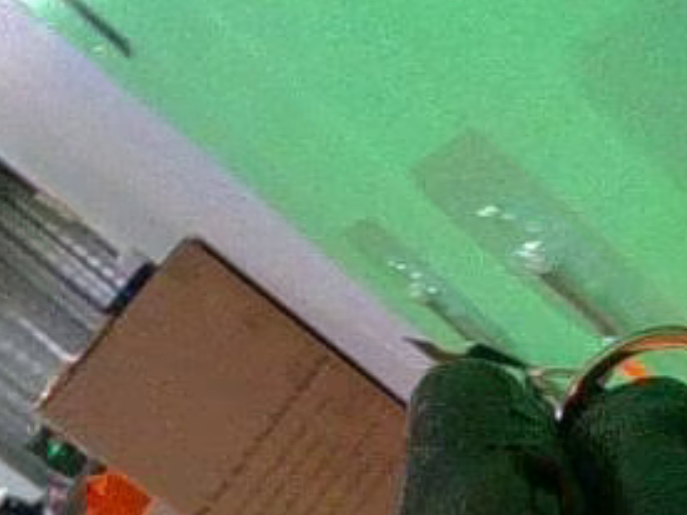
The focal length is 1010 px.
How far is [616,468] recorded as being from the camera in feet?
0.246

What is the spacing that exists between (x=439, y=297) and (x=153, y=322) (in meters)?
0.492

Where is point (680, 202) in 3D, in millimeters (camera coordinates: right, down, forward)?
(43, -7, 126)

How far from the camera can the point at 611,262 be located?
0.165 meters

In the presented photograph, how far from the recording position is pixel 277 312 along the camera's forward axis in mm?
758

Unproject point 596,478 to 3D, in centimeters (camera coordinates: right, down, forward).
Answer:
(2.0, 1.7, 7.6)

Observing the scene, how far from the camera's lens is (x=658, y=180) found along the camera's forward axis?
0.412 ft

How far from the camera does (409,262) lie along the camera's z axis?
0.923ft

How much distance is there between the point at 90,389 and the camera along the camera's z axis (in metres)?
0.748

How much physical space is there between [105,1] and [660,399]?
0.236 metres

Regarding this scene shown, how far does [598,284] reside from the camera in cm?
17.8

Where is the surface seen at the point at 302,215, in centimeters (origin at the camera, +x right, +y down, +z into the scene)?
(-1.4, -1.5, 37.5)

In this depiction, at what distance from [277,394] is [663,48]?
0.668m

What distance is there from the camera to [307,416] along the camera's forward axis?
2.472ft

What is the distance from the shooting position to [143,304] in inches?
29.79

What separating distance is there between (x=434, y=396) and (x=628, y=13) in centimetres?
4.6
